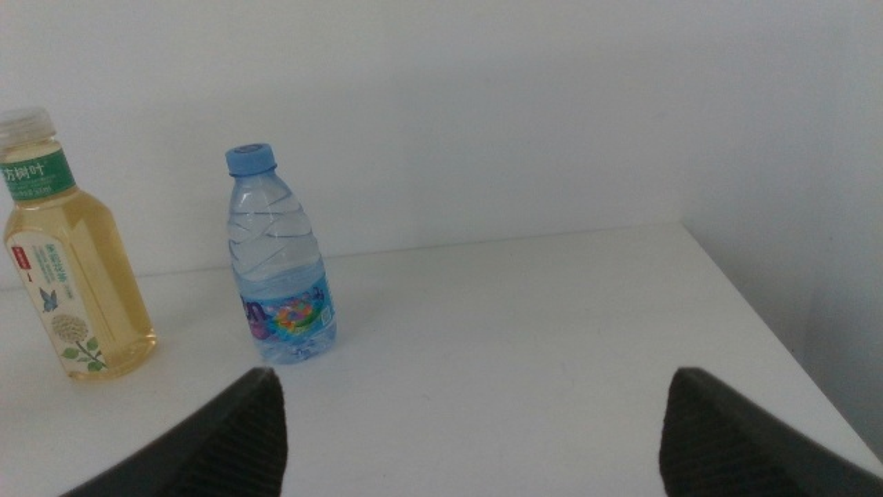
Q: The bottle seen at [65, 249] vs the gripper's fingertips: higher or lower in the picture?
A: Higher
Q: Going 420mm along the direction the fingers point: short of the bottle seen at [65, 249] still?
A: No
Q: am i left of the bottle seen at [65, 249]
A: No
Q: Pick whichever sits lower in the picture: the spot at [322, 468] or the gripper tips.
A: The spot at [322, 468]
